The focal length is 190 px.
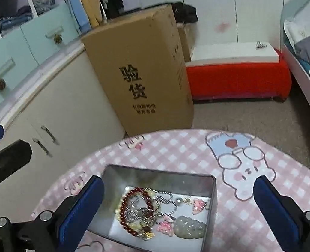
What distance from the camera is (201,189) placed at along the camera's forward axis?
21.2 centimetres

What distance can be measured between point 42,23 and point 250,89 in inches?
54.49

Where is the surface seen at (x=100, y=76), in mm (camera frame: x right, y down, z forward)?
(-319, -281, 1006)

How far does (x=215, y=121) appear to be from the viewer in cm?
126.6

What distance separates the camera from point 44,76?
75.9cm

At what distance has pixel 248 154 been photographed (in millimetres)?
249

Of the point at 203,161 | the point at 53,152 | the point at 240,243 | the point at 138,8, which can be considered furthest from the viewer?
the point at 138,8

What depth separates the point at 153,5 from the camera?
124.0cm

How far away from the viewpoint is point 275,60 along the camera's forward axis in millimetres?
1000

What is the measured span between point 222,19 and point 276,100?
77.2 cm

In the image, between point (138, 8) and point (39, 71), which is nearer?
point (39, 71)

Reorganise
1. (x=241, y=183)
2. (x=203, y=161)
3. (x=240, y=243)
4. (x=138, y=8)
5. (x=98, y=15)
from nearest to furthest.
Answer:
1. (x=240, y=243)
2. (x=241, y=183)
3. (x=203, y=161)
4. (x=98, y=15)
5. (x=138, y=8)

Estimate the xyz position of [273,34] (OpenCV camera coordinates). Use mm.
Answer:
(918, -740, 1112)

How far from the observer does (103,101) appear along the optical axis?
1.100 metres

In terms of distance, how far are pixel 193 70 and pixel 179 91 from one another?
306mm

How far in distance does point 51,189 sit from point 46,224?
1.067ft

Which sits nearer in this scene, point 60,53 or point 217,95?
point 60,53

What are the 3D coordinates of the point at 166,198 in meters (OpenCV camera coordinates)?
(0.014, 0.102, 0.248)

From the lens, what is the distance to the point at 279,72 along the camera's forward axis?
1.009 m

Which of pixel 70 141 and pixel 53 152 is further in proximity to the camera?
pixel 70 141

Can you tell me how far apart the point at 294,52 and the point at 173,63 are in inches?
34.21

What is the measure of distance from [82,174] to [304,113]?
1439mm

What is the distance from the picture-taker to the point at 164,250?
197mm
